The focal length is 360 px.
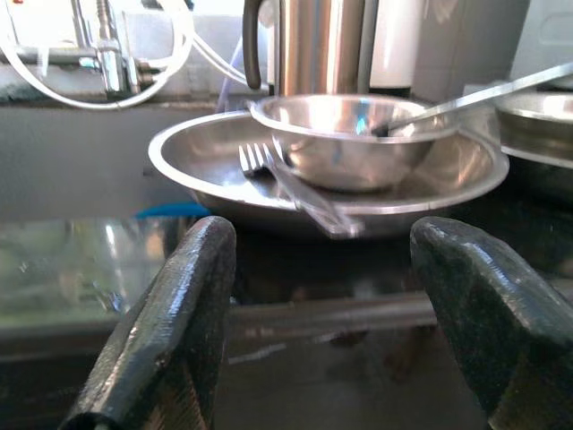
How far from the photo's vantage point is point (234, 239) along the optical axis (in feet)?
0.311

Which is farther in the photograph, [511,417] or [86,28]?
[86,28]

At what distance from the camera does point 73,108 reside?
531mm

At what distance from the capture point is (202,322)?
66 millimetres

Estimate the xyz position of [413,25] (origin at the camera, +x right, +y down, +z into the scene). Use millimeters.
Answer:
(169, -241, 474)

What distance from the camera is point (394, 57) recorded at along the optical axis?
0.478 m

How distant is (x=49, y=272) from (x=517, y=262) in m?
0.147

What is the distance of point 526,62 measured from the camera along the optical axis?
0.477 meters

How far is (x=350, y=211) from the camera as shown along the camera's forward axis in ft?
0.463

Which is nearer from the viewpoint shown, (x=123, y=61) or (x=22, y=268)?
(x=22, y=268)

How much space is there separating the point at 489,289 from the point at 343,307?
0.227 ft

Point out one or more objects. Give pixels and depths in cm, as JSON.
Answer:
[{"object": "fork", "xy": [282, 174], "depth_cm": 20.0}, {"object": "plate", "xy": [207, 165], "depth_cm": 23.6}]

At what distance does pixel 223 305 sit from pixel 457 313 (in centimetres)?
5.1

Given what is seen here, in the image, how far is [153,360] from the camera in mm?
53

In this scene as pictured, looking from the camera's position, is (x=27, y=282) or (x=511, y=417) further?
(x=27, y=282)

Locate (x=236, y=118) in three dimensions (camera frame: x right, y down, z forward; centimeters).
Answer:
(-3.7, -6.9, 27.7)

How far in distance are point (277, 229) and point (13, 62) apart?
0.543 meters

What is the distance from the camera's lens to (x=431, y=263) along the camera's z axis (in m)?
0.087
